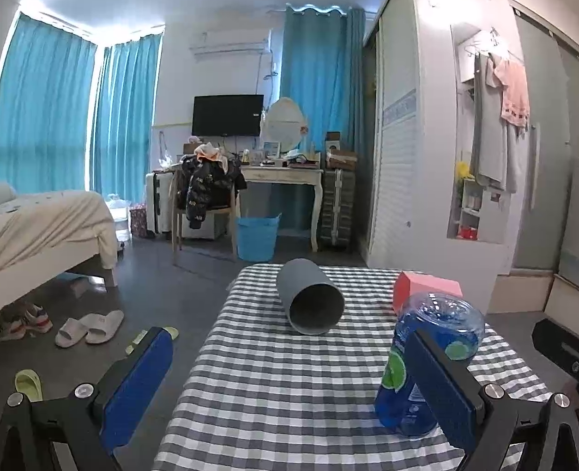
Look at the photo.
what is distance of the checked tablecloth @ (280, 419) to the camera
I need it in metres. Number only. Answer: 0.203
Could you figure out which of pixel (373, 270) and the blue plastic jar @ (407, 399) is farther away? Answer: pixel (373, 270)
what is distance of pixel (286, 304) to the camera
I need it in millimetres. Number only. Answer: 332
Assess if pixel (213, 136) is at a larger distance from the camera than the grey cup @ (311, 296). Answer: yes
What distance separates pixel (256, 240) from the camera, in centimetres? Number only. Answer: 209.6
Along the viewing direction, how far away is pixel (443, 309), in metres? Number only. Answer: 0.175
